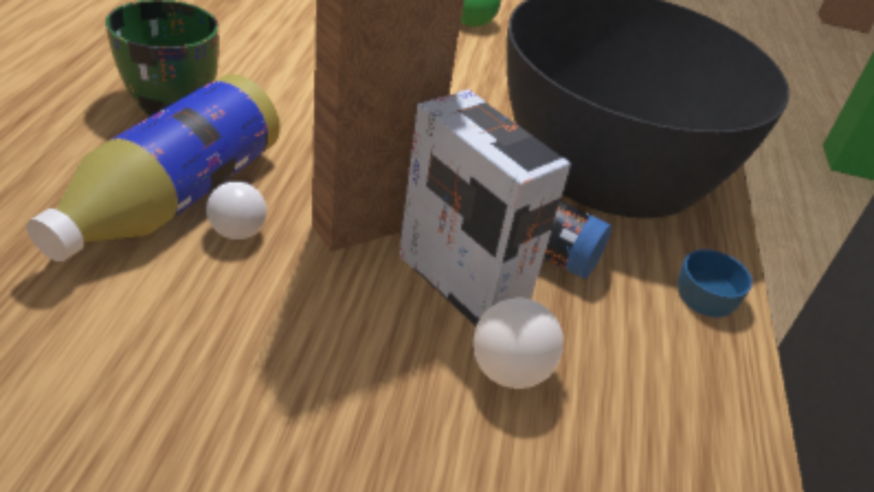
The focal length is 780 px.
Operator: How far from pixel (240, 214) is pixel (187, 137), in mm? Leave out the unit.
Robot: 65
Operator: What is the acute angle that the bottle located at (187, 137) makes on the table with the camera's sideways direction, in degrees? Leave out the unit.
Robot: 62
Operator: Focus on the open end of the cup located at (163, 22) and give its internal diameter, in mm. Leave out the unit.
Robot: 76
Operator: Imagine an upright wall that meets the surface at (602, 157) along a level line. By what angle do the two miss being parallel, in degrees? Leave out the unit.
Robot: 15
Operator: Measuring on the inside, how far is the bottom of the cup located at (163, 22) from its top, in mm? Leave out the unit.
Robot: 70
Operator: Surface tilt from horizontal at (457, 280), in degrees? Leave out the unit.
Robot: 90
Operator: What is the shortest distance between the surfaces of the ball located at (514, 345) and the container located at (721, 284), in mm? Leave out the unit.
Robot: 132
